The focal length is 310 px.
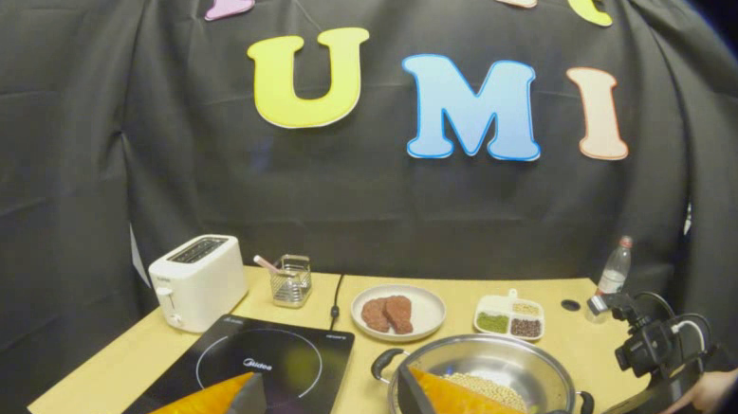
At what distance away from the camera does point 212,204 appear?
867mm

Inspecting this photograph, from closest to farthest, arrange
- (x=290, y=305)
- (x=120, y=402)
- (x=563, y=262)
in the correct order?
(x=120, y=402) → (x=290, y=305) → (x=563, y=262)

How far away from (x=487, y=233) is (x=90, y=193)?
1258 mm

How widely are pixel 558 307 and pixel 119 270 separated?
138.2cm

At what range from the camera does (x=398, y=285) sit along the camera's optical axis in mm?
744

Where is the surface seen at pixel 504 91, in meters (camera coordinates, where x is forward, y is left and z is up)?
(0.730, -0.382, 0.367)

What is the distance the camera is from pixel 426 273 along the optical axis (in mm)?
864

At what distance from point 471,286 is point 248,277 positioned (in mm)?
654

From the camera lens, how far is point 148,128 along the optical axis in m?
0.827

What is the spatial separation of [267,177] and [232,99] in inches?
11.74

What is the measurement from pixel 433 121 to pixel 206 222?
772mm

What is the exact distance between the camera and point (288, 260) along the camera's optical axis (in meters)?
0.760

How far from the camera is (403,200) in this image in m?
0.825

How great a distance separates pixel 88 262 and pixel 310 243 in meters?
0.771

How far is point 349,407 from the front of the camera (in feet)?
1.252

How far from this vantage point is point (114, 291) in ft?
2.424

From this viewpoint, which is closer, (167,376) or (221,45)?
(167,376)

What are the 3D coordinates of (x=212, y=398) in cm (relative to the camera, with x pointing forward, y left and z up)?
(9.8, 6.9, -9.9)

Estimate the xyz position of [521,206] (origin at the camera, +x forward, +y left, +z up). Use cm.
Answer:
(79.6, -43.9, 1.0)

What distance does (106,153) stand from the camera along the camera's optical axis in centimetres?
73.9

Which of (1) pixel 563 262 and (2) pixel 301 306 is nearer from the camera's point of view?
(2) pixel 301 306

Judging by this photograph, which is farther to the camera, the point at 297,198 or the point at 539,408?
the point at 297,198

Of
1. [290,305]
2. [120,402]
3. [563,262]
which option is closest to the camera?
[120,402]
